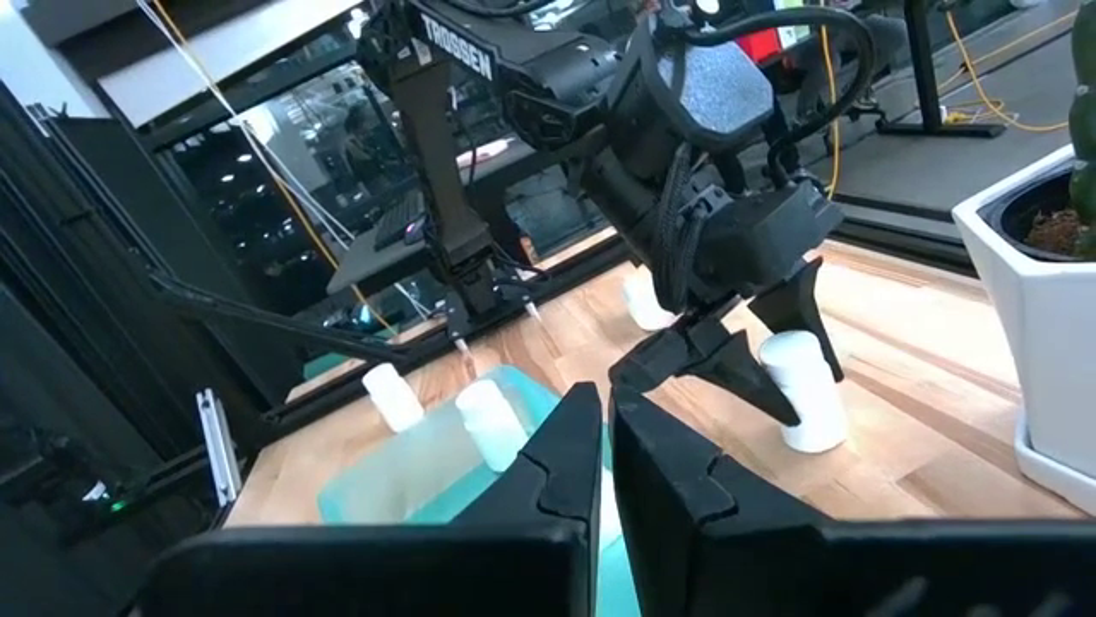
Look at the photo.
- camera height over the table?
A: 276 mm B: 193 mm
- A
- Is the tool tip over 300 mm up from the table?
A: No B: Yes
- A
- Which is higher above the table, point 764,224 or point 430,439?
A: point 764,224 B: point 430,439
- A
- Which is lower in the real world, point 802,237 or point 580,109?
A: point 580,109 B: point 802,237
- B
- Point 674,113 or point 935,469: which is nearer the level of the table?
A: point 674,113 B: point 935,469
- B
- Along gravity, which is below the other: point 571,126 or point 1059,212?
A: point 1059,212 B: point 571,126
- A
